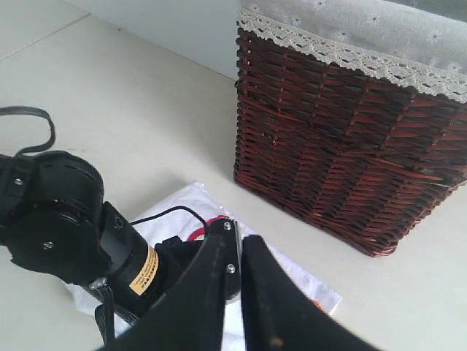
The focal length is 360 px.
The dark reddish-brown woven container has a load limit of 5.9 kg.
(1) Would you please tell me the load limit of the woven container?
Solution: 5.9 kg
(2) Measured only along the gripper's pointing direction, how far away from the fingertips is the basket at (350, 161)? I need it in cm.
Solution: approximately 29.8 cm
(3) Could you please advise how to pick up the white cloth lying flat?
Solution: Pinch a free edge or corner gently and lift it slowly.
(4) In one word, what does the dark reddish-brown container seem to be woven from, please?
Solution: Wicker
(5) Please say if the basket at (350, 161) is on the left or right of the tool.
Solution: right
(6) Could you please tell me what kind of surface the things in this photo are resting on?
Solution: A plain, pale, smooth surface
